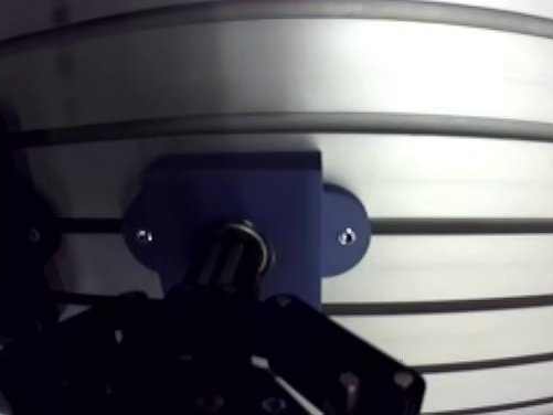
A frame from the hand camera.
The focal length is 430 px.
real distance the spot at (362, 224) to the spot at (49, 104) - 16 cm.
distance from camera to the spot at (49, 104) - 18 cm.
closer: the spot at (394, 361) or the spot at (362, 224) - The spot at (394, 361).
the spot at (427, 295) distance from lens - 21 cm.
